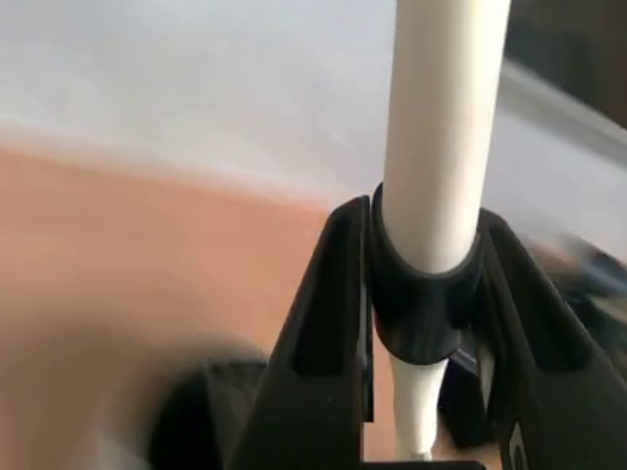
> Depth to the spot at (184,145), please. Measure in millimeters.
That's 698 millimeters.
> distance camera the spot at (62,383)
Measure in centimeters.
I'd say 48.2 centimeters.
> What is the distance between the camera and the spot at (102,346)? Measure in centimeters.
Around 52.2 centimeters.
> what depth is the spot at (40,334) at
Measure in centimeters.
Its depth is about 50.5 centimeters.
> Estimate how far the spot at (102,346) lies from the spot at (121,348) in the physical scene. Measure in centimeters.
Looks like 1.7 centimeters.
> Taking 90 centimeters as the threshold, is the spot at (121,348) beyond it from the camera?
no
